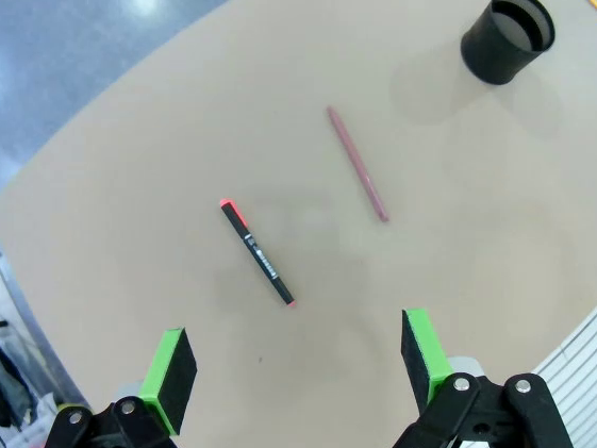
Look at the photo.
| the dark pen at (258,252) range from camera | 40.8 cm |
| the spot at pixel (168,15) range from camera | 143.5 cm |
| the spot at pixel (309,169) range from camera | 42.1 cm |
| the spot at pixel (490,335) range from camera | 40.6 cm |
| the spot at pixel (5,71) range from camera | 147.2 cm |
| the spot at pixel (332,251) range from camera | 41.7 cm |
